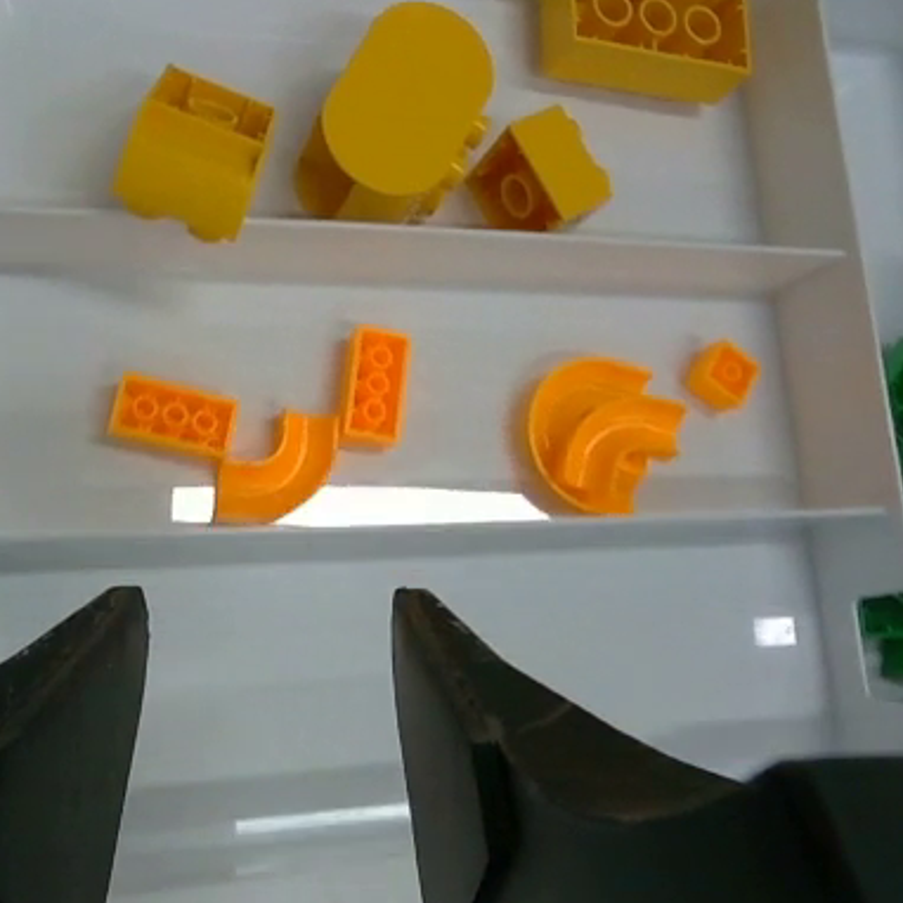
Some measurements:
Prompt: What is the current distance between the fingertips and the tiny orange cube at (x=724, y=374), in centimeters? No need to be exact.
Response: The separation between the fingertips and the tiny orange cube at (x=724, y=374) measures 20 cm.

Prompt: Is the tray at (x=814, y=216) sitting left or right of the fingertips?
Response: Relative to the end effector, the tray at (x=814, y=216) falls on the right.

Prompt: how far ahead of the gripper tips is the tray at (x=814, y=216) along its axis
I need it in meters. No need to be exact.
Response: Only counting the approach direction, the tray at (x=814, y=216) is forward of the fingertip plane by 0.17 m.

